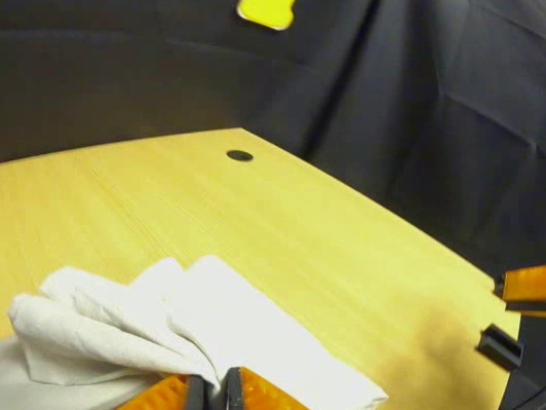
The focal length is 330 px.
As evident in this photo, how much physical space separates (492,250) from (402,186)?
1.232 feet

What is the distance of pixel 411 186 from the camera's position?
0.926 metres

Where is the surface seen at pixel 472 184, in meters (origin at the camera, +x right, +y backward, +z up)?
(0.597, -0.848, 0.077)

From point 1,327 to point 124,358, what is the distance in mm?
213

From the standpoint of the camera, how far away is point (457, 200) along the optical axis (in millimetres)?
879

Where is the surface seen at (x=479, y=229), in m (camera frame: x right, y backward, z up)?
(0.641, -0.865, -0.073)

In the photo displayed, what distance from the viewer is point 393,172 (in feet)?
3.016

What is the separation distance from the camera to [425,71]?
787mm

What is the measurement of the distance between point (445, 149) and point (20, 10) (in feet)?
3.312

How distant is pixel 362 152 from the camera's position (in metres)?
0.905

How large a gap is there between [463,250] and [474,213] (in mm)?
135

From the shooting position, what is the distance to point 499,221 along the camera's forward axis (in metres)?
0.832

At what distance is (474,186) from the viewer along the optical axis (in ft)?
2.780

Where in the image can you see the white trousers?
(141, 350)

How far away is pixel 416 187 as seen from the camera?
921 millimetres
